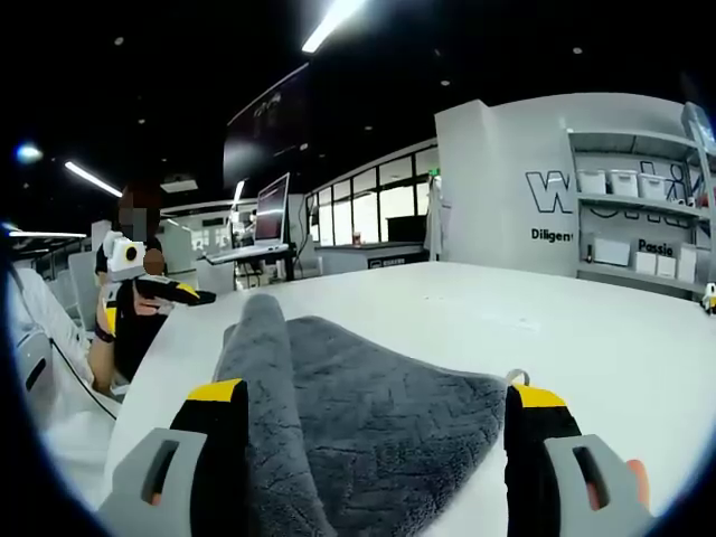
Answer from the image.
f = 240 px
- less depth (the surface at (530, 203) vs the towel @ (369, 431)): the towel @ (369, 431)
- depth reading for the surface at (324, 210): 605.9 cm
- distance from the surface at (269, 97) to the towel @ (369, 431): 99.3 cm
